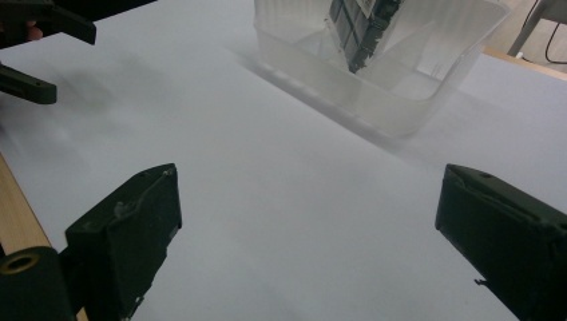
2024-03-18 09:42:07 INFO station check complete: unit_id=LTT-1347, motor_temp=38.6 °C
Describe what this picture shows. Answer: A clear, open plastic container holding a grey and dark object sits on a white table, with black gripper fingers at the left and right and another dark gripper-like part at the upper left.
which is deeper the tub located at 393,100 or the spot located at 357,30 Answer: spot located at 357,30
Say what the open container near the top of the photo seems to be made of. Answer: It seems to be made of translucent plastic.
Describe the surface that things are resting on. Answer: It is a smooth, plain white tabletop with a wood-coloured edge.
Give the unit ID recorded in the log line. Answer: LTT-1347
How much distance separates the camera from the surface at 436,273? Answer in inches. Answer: 8.0
